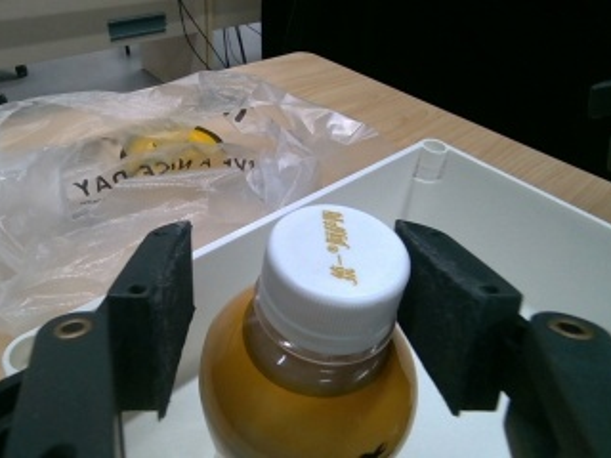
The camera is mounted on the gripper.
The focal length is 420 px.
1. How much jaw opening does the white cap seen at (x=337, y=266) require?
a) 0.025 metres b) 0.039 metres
a) 0.025 metres
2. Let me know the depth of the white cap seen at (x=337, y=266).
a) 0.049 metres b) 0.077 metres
b) 0.077 metres
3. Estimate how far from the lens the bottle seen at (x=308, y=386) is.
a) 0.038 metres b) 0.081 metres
b) 0.081 metres
